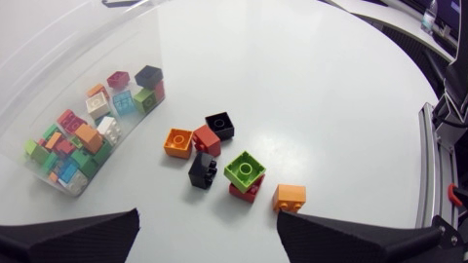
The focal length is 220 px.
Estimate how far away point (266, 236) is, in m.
0.23
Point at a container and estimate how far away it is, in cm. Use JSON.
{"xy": [96, 48], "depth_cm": 19.0}
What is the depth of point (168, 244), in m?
0.23
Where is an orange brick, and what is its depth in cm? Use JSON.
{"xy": [289, 198], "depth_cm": 21.9}
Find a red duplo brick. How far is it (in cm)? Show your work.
Location: (207, 140)
Edge pixels: (195, 130), (219, 154)
Apparent size = sqrt((219 - 195)^2 + (154 - 130)^2) = 34 px
True size: about 4.3 cm
Distance from the camera = focal length * true size / apparent size = 220 * 4.3 / 34 = 27.8 cm
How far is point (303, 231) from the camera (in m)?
0.08
